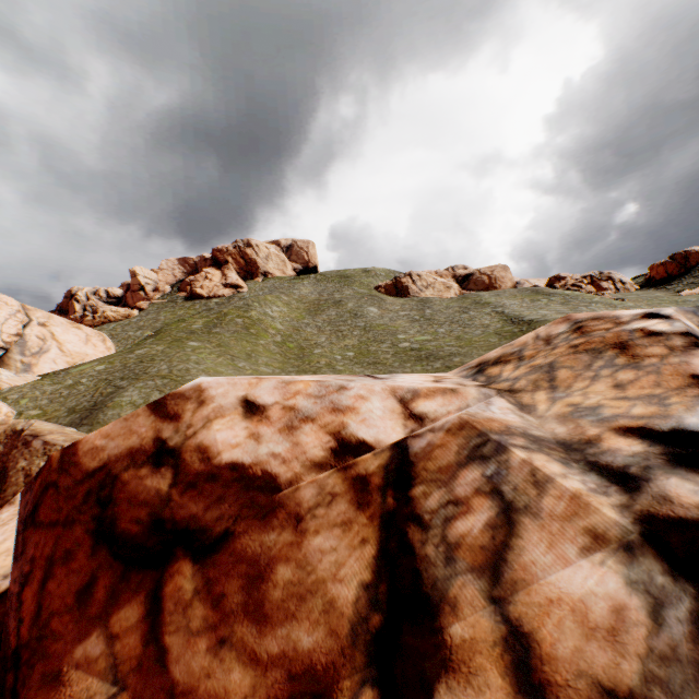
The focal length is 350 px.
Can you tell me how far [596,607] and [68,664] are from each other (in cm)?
495

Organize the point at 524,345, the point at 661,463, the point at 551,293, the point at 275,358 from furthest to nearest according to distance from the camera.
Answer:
the point at 551,293 > the point at 275,358 > the point at 524,345 > the point at 661,463

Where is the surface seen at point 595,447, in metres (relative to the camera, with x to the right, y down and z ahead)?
(2.59, 1.03, 3.68)

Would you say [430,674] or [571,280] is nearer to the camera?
[430,674]

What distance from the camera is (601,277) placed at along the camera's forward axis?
57094mm

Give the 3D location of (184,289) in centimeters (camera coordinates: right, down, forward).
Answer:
(-3554, -1278, 7506)

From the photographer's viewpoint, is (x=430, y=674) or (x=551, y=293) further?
(x=551, y=293)

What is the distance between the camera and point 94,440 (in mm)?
4559

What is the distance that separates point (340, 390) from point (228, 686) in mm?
3207

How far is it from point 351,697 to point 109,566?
297 cm

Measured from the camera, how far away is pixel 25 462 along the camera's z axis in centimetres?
1356

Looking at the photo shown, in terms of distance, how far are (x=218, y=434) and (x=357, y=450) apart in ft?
5.81

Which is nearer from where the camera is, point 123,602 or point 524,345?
point 123,602

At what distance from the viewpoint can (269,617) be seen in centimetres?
327

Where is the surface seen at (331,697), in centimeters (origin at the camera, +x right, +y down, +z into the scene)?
(-14, 274, 276)

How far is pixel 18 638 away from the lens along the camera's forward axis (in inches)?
156

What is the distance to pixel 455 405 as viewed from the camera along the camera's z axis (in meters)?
5.07

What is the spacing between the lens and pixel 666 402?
3889 mm

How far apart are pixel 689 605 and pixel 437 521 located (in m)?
1.79

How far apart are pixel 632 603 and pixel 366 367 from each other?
28.3 meters

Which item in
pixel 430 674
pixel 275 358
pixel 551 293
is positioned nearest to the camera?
pixel 430 674

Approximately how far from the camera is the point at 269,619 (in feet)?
10.7

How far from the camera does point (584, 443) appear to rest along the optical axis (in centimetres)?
377
